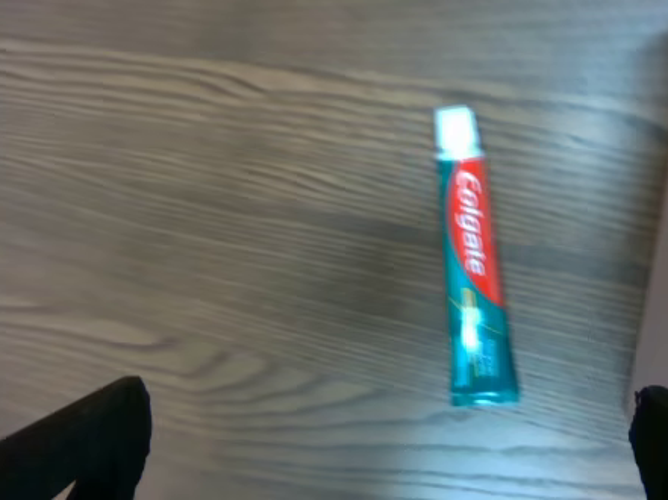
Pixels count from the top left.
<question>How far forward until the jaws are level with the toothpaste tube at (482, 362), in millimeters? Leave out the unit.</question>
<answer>111</answer>
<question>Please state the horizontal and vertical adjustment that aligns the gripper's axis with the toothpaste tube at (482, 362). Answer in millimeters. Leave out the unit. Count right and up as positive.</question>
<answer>[41, -88]</answer>
